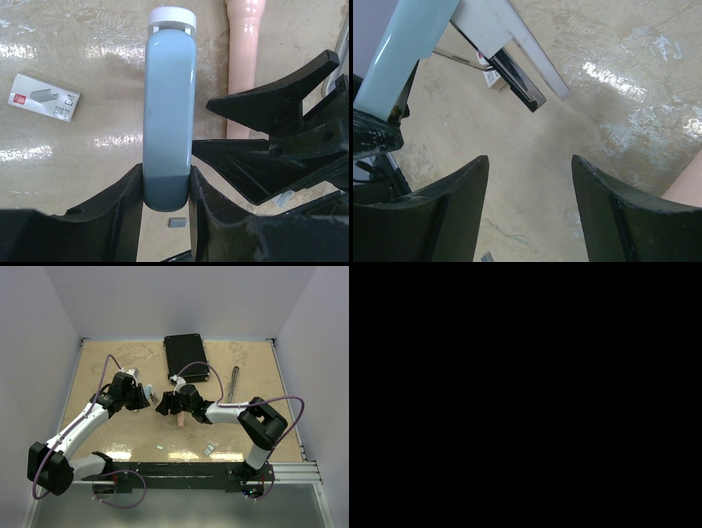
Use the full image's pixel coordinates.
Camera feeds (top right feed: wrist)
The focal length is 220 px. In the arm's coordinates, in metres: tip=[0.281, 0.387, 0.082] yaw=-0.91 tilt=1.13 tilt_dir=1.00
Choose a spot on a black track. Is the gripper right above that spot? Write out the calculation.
Black track: pixel (516, 82)
Where the gripper would land: (570, 161)
Gap right in the picture ≈ 0.011 m, after correcting for the viewing angle (in raw pixels, the point is left of the landing spot)
Gap up in the picture ≈ 0.045 m
Picture right, in the arm's axes = (cos(yaw), sin(yaw)) = (cos(-0.91), sin(-0.91)) = (0.614, -0.790)
Picture up, in the arm's axes = (-sin(yaw), cos(yaw)) = (0.790, 0.614)
Move = gap right · picture right + gap up · picture up = 0.011 · (0.614, -0.790) + 0.045 · (0.790, 0.614) = (0.042, 0.019) m
Goal = tip + move = (0.281, 0.387) + (0.042, 0.019) = (0.323, 0.406) m
Length of the move = √(0.042² + 0.019²) = 0.046 m
Lined up (within 0.02 m)? 0.046 ≥ 0.02, so no
